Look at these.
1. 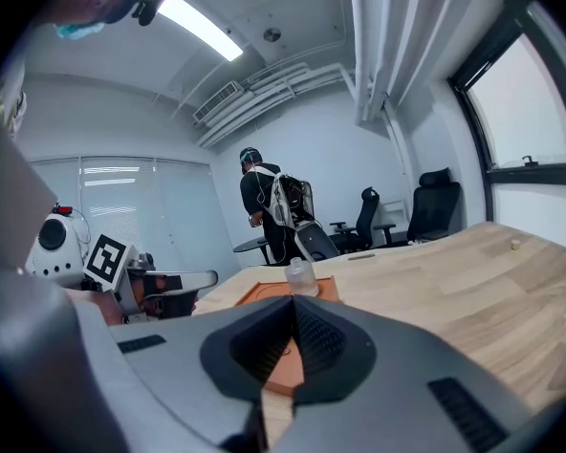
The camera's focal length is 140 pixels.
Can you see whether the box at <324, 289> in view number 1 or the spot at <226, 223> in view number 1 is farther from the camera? spot at <226, 223> in view number 1
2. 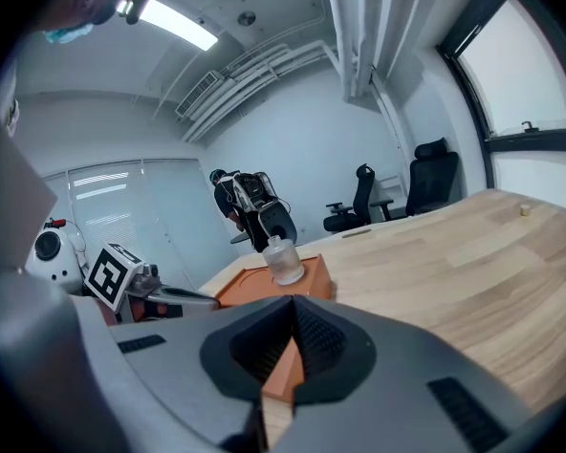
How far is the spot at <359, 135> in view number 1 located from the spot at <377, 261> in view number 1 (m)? 2.06
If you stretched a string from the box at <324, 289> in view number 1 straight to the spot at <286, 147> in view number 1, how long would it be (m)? 2.35
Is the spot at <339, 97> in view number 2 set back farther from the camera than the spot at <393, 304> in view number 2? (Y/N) Y
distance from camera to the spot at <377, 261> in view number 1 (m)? 0.49
